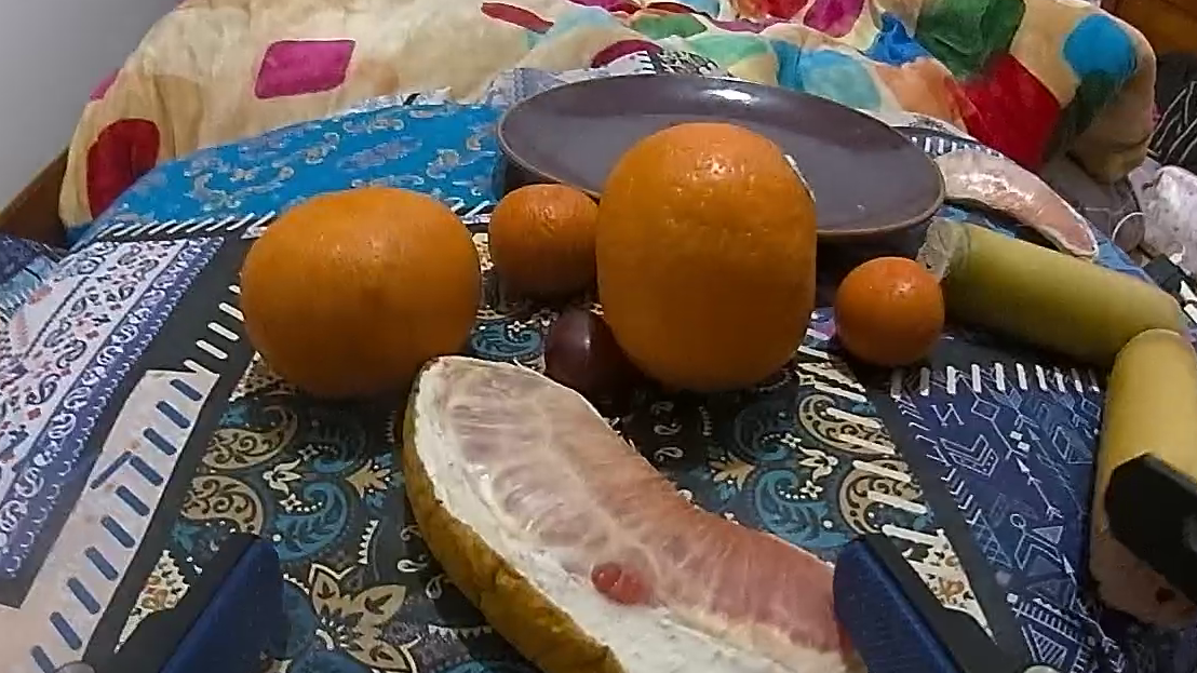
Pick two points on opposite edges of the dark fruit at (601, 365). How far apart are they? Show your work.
True span ≈ 2.6 cm
Edge pixels: (549, 329), (632, 387)
Apparent span = √((632 − 549)² + (387 − 329)²) = 101 px
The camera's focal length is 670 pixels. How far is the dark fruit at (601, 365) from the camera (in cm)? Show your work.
Distance from the camera = focal length × true span / apparent span = 670 × 2.6 / 101 = 17.2 cm
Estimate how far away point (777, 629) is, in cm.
9.9
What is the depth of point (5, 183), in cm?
106.3
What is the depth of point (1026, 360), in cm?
18.3
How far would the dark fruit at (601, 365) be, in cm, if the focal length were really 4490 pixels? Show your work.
Distance from the camera = focal length × true span / apparent span = 4490 × 2.6 / 101 = 115.6 cm
